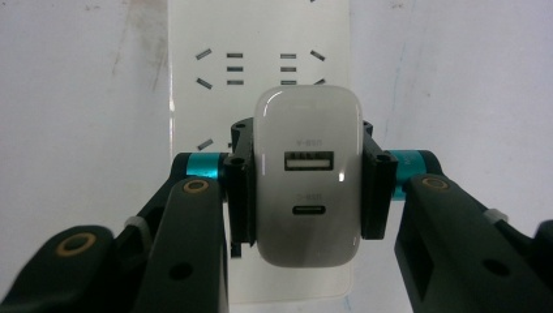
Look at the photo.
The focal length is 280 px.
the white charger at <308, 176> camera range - 8.9 cm
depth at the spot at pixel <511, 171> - 17.9 cm
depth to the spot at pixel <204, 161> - 9.3 cm
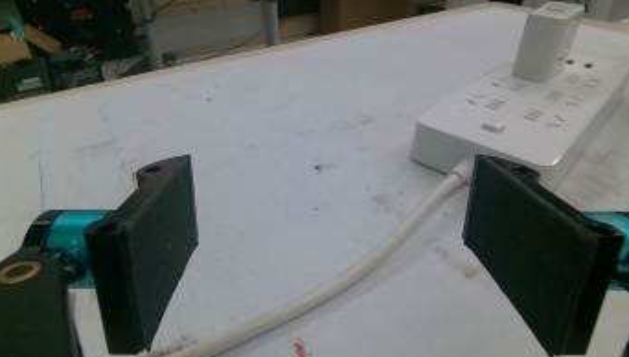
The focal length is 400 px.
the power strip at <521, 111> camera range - 27.6 cm
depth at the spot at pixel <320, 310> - 18.3 cm
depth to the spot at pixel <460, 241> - 21.8 cm
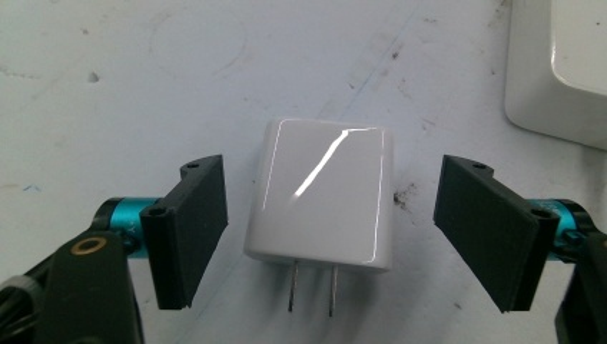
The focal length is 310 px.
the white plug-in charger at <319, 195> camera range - 10.0 cm
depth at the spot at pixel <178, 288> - 7.1 cm
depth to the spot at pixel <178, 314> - 11.3 cm
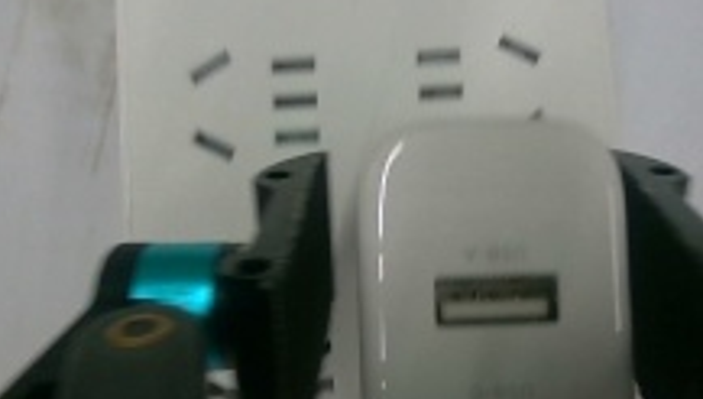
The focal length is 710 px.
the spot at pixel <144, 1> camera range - 12.9 cm
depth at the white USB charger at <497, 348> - 8.5 cm
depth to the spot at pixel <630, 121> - 15.1 cm
